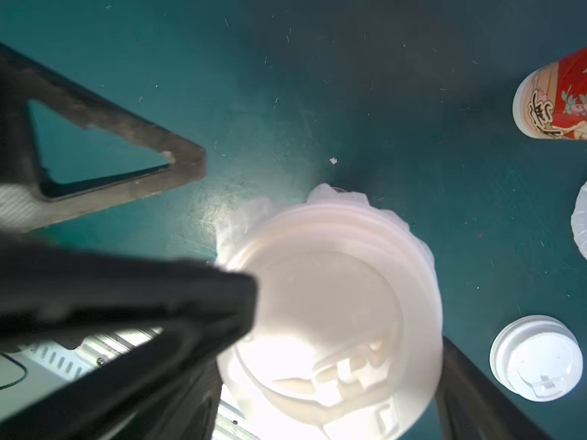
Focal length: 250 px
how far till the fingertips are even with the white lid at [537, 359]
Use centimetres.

12.1 centimetres.

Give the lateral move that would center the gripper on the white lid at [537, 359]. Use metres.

0.233 metres to the right.

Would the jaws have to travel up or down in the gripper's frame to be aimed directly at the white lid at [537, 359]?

Down.

